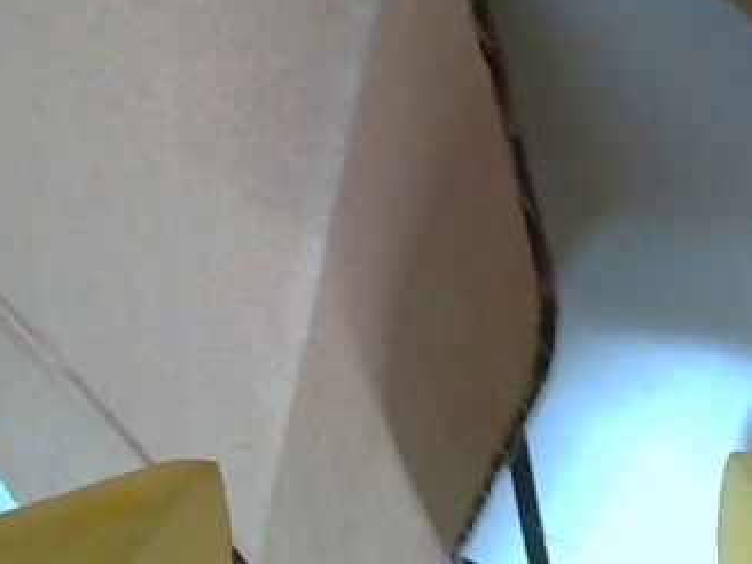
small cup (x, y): no small cup in view
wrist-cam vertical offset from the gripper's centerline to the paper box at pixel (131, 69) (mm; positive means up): 24
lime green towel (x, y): not in the image
